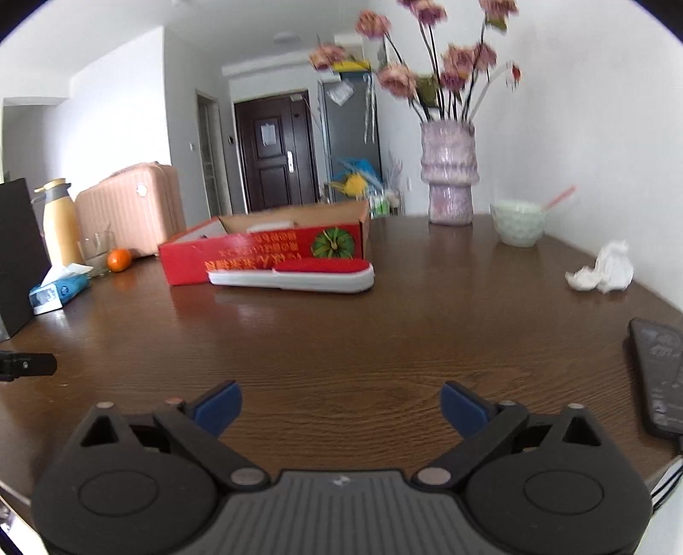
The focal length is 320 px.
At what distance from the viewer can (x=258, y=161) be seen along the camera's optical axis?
4.42m

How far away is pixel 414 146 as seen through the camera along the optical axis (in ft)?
5.39

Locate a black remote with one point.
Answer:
(660, 376)

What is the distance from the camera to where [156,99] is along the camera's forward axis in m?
2.10

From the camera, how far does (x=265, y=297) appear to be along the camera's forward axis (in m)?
0.39

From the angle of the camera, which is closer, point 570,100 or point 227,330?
point 227,330

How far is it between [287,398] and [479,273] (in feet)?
0.99

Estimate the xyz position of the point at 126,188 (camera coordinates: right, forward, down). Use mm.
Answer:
(-533, 607, -295)

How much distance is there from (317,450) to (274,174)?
496.5 cm

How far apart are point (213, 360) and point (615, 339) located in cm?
38.3

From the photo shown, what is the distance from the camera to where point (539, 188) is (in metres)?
0.58

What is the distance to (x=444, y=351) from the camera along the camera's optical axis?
0.823ft

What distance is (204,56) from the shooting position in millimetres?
2786

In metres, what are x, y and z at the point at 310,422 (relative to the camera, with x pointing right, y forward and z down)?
(-0.021, 0.195, 0.073)

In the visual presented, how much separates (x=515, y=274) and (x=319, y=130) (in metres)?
4.73

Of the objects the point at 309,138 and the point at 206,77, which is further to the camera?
the point at 309,138

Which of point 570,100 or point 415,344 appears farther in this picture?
point 570,100

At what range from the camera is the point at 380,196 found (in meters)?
2.05
